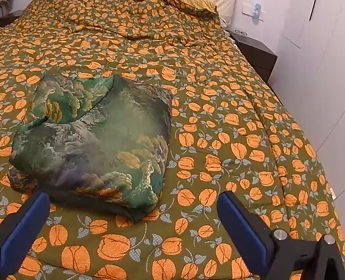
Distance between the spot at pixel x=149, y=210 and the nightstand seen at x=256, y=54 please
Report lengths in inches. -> 68.8 inches.
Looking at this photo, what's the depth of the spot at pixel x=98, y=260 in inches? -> 10.3 inches.
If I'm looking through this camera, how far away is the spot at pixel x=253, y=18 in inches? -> 66.9 inches.
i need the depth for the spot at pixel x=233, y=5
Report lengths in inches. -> 58.8 inches.
